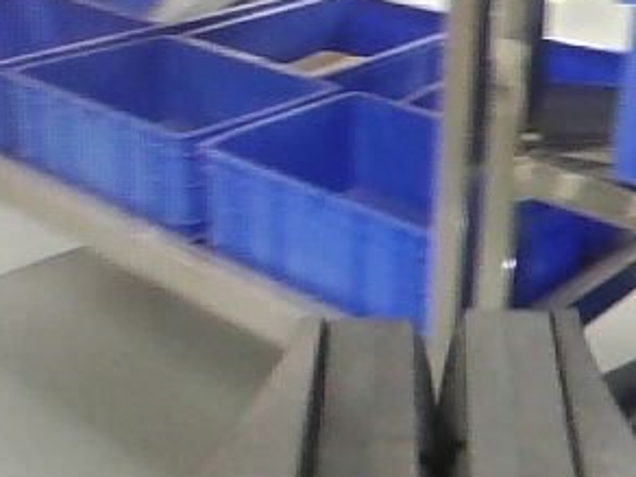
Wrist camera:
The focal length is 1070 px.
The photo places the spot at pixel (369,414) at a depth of 0.3 ft.
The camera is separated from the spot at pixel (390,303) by 4.2 ft.
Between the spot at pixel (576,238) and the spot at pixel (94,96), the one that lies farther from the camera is the spot at pixel (94,96).
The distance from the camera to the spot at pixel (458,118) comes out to 3.4 ft.
